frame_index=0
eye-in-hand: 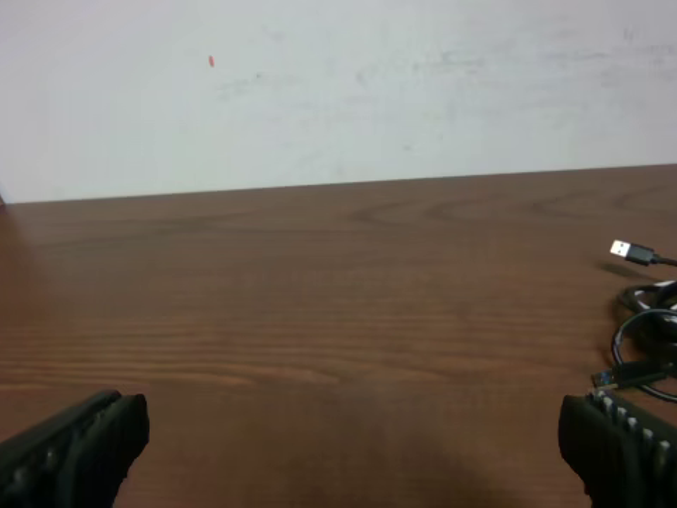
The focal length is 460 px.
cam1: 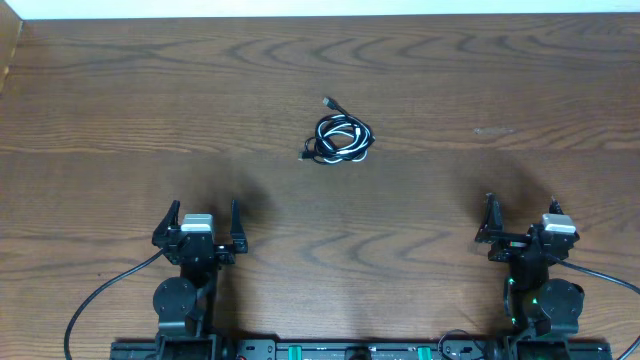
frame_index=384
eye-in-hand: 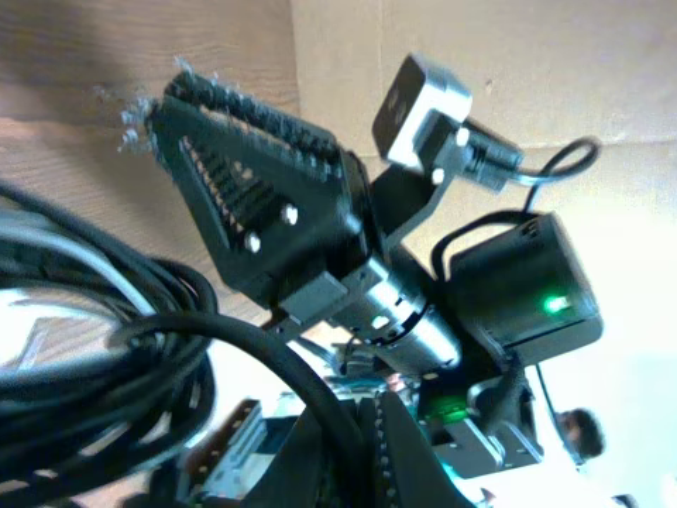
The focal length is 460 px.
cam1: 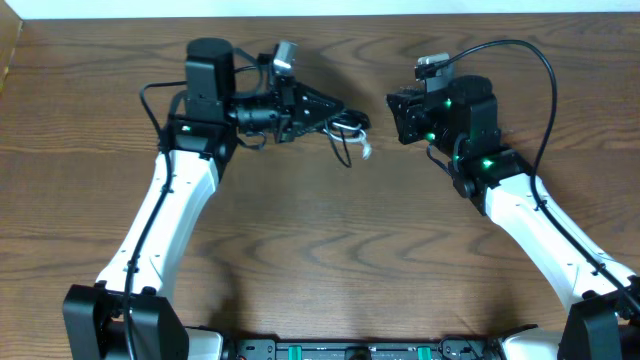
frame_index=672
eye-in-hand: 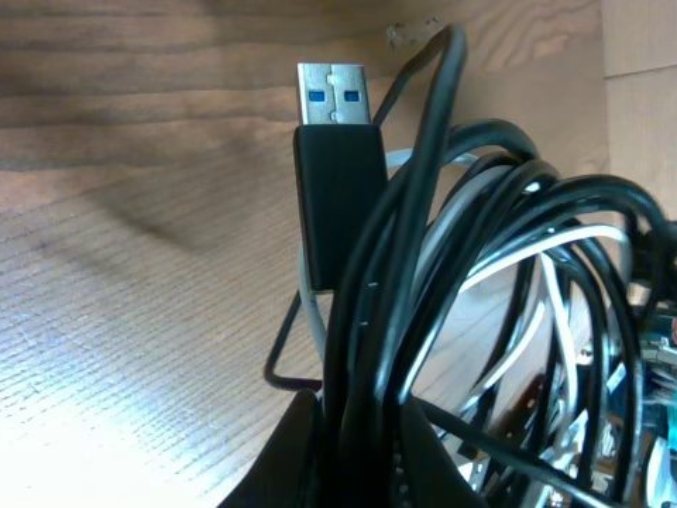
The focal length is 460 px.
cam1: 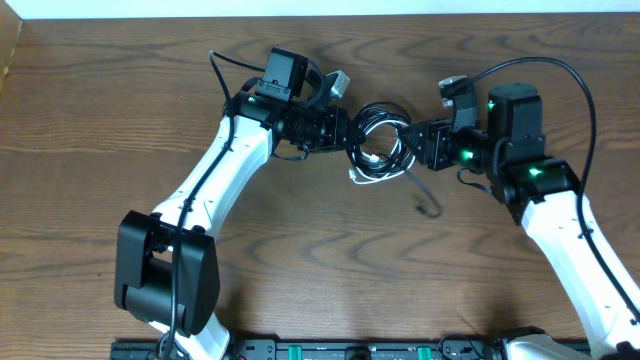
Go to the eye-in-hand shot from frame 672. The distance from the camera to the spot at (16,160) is 188 mm.
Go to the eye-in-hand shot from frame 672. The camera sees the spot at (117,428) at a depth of 223 mm.
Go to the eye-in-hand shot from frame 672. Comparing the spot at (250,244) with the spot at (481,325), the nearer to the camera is the spot at (250,244).
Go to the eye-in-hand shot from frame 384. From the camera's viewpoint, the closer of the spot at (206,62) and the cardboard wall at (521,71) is the spot at (206,62).
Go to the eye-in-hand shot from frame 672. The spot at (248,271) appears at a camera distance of 269 mm.
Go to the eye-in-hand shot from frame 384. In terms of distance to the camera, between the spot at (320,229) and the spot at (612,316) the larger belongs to the spot at (612,316).
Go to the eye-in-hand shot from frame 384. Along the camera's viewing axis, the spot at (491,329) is 223 mm out.
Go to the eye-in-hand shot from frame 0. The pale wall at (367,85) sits 556 mm from the camera.
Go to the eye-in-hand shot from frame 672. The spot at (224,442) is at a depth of 265 mm.
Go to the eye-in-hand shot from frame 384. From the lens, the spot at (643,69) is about 742 mm away.
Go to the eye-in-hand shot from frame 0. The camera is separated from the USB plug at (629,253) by 362 mm.
